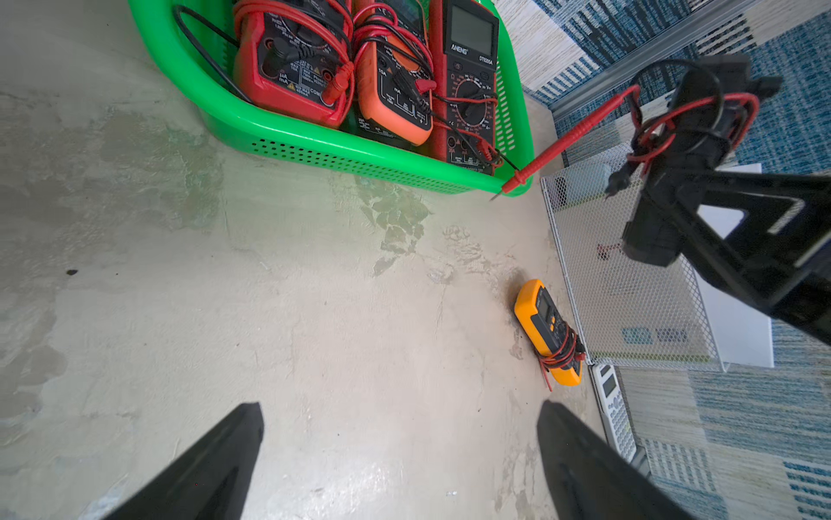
Printing this photo line by line beginning at the top, would the black multimeter located at (688, 121) start printing earlier than the yellow multimeter located at (548, 333)?
=> yes
Rotating the picture 90 degrees counterclockwise, which would sit farther left, the yellow multimeter located at (548, 333) or the black multimeter located at (688, 121)?
=> the black multimeter
